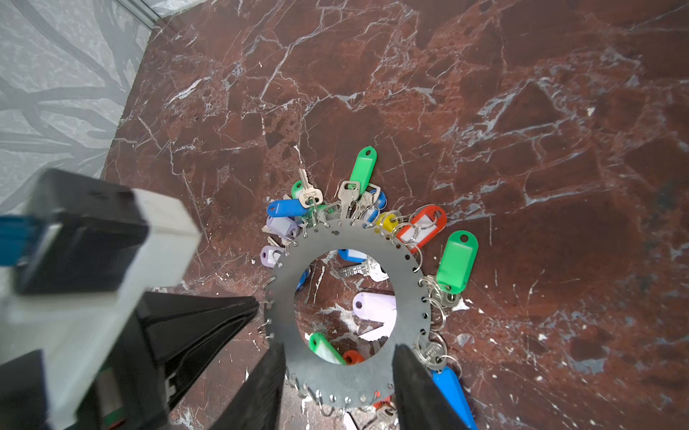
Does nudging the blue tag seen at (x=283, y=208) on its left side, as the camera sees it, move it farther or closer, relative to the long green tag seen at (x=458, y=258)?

closer

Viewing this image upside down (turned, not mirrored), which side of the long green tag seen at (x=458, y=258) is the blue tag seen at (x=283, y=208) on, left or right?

right

